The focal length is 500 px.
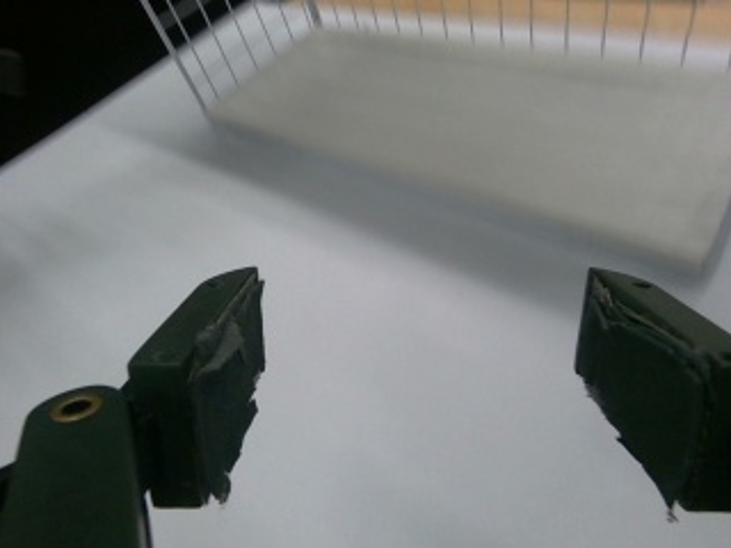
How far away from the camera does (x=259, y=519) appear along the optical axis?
212mm

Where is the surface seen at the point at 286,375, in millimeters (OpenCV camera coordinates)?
(-40, 52, 254)

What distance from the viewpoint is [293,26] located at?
503 mm

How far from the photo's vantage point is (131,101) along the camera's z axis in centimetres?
50.9

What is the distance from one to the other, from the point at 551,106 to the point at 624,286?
0.845 ft

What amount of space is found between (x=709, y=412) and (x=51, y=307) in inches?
14.72

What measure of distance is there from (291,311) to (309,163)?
5.25 inches

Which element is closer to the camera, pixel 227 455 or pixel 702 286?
pixel 227 455

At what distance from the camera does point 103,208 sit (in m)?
0.397

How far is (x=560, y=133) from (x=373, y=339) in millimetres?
167

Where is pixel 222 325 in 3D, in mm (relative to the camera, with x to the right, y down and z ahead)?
(-23, 8, 81)

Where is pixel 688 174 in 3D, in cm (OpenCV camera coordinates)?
(16.5, -5.1, 24.7)

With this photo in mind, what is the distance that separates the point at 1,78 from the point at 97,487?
13.58 inches

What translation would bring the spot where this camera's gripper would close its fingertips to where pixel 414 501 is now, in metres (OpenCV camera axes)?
(0.008, 0.086, 0.088)

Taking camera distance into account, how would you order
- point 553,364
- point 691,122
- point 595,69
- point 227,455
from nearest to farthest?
point 227,455 → point 553,364 → point 691,122 → point 595,69

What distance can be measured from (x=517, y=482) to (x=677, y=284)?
0.394ft

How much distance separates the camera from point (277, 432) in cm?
23.6

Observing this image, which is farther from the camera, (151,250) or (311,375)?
(151,250)

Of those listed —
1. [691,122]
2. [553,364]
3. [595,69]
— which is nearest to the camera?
[553,364]

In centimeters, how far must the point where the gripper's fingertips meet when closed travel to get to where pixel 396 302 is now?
15.3

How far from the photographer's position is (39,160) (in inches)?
18.74

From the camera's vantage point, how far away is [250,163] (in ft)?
1.266

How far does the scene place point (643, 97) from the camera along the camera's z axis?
11.60 inches

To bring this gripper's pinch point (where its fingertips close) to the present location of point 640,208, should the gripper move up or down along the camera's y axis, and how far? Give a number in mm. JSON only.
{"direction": "up", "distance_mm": 39}

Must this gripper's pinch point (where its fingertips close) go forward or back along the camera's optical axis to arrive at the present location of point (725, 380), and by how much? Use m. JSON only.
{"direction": "back", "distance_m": 0.048}

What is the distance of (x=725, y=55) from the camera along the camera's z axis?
11.80 inches

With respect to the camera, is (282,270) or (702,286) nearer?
(702,286)
